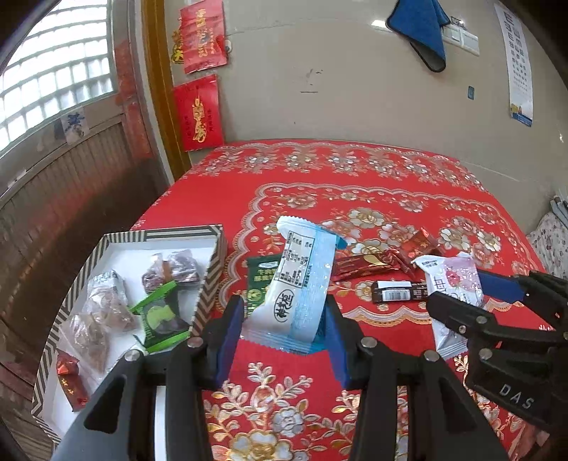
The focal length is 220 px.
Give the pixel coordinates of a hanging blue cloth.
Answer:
(420,32)

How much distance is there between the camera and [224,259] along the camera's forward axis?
260mm

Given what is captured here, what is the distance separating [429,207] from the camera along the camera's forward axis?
12.90 inches

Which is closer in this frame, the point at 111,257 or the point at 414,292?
the point at 414,292

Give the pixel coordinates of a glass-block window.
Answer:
(53, 74)

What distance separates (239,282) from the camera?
0.791 feet

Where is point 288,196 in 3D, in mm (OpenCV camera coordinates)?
(14, -81, 367)

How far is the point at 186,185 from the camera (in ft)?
1.44

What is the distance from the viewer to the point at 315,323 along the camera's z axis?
0.334ft

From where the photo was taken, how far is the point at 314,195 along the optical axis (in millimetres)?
367

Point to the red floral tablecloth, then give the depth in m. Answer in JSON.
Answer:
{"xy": [284, 396], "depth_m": 0.148}

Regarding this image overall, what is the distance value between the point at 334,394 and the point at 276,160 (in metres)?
0.48

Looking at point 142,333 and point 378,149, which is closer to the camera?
point 142,333

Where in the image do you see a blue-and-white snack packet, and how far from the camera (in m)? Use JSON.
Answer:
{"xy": [300, 283], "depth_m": 0.110}

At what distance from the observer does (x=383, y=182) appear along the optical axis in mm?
397

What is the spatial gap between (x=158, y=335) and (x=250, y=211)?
0.763 ft

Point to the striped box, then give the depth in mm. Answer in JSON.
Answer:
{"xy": [208, 279], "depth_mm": 205}

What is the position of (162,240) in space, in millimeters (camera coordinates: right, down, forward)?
(-166, -5, 276)

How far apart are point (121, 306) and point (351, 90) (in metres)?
0.72

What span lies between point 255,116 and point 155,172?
38.9 cm

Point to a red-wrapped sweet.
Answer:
(69, 379)

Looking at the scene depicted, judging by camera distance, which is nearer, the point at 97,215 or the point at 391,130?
the point at 97,215

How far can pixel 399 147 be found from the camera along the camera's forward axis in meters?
0.57
